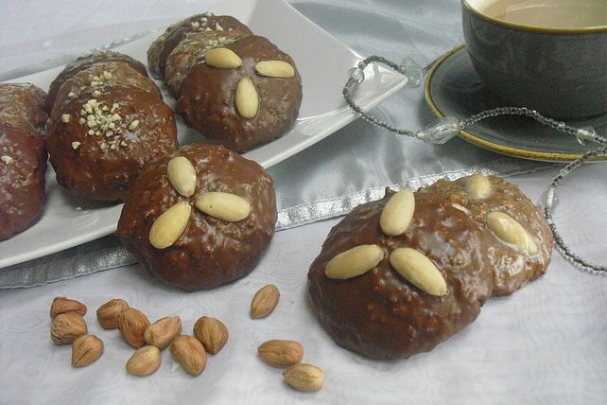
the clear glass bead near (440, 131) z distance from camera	0.455 m
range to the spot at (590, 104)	0.451 m
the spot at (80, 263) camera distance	0.422 m
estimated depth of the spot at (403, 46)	0.593 m
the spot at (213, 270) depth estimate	0.394 m
